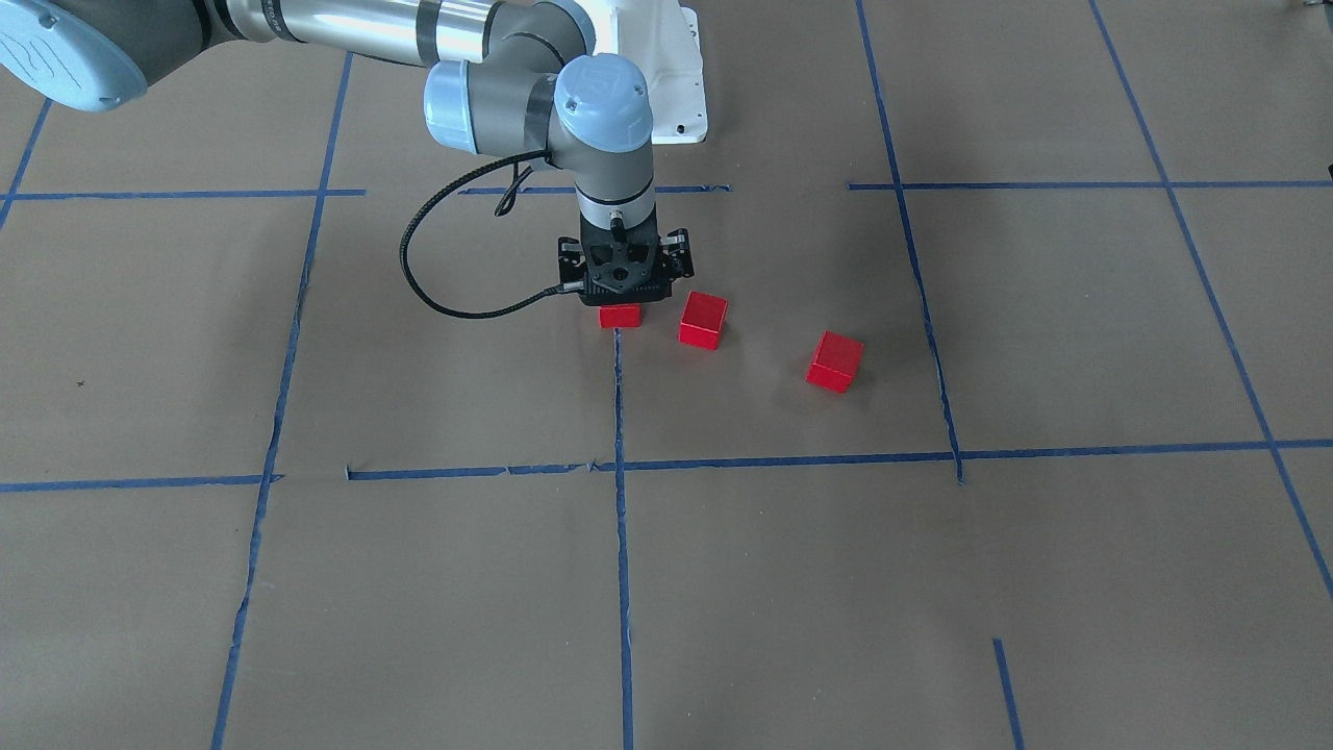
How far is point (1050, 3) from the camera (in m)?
1.190
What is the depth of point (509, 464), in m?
0.832
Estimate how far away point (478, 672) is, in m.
0.742
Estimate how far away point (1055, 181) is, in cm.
103.2
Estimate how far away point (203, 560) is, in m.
0.776
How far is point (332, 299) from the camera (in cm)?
91.0
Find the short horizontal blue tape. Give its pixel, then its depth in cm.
(201, 479), 80.9 cm
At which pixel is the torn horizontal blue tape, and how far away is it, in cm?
(427, 473), 82.1 cm
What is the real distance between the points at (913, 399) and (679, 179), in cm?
43.7
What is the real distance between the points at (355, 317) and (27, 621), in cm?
45.1
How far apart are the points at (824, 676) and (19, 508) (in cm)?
88.6
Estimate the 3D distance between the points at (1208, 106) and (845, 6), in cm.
58.3
